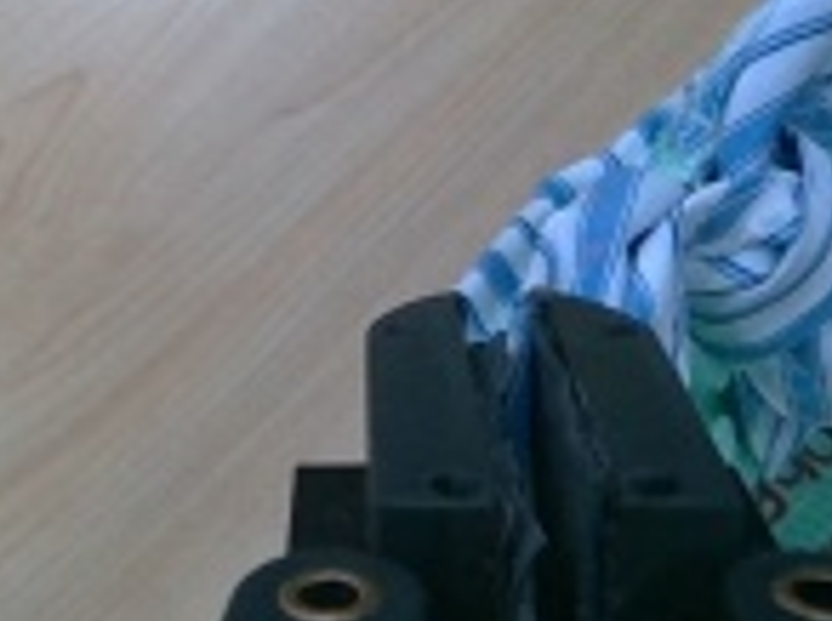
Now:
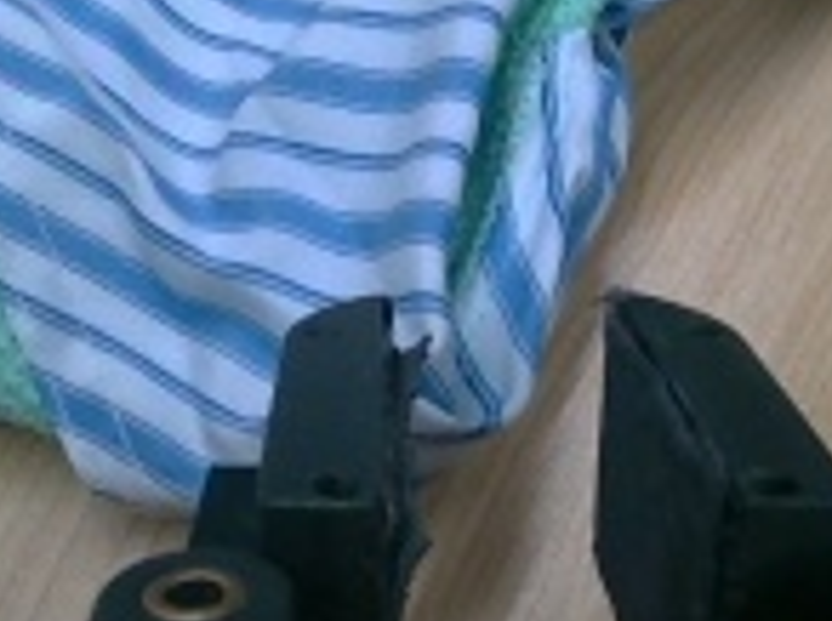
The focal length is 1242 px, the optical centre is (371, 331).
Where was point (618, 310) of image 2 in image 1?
on the gripper
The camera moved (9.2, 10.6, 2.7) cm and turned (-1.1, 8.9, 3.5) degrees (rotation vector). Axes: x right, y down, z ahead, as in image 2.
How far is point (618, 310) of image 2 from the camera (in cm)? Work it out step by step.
Same point in image 1: it moves with the camera, so can't triangulate
Depth by eye: about 10.3 cm
